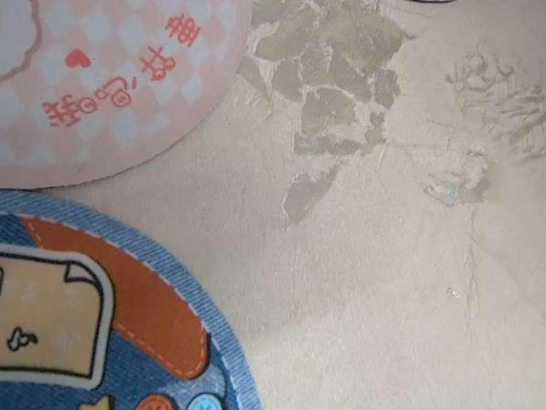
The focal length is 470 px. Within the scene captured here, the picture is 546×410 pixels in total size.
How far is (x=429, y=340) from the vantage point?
20.0 centimetres

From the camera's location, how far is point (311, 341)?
0.596ft

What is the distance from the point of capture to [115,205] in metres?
0.166

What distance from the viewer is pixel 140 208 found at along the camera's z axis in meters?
0.169

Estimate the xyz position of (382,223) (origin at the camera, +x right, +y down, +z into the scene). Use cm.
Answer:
(4.9, 0.7, 20.4)

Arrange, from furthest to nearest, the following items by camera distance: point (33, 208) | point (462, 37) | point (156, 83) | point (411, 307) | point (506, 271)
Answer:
point (462, 37) > point (506, 271) > point (411, 307) > point (156, 83) > point (33, 208)

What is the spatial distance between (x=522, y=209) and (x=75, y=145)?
0.212 meters

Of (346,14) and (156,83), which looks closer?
(156,83)

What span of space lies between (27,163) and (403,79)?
164mm

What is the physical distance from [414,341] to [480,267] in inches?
2.04

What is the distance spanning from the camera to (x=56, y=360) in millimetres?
150

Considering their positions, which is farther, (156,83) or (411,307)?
(411,307)

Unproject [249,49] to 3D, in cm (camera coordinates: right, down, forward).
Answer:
(-0.9, -6.1, 19.8)

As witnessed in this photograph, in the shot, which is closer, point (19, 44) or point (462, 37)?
point (19, 44)

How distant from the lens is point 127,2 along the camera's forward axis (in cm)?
18.1

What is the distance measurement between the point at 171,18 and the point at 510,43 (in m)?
0.191

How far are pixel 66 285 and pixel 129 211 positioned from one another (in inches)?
1.17

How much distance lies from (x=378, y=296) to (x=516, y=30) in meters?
0.177

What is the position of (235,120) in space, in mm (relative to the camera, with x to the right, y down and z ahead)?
(-14, -32, 189)

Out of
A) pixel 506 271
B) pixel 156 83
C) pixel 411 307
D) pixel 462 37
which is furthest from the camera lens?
pixel 462 37

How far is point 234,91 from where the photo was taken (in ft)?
0.627

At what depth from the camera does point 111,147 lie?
0.553ft

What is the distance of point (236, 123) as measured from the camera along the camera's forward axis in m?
0.188
